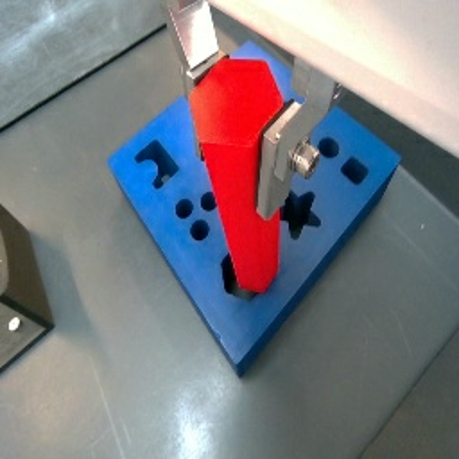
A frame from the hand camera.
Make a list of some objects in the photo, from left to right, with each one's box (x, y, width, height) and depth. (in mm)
black metal block: [0, 206, 54, 165]; 270 mm
blue shape sorting board: [109, 43, 291, 332]; 358 mm

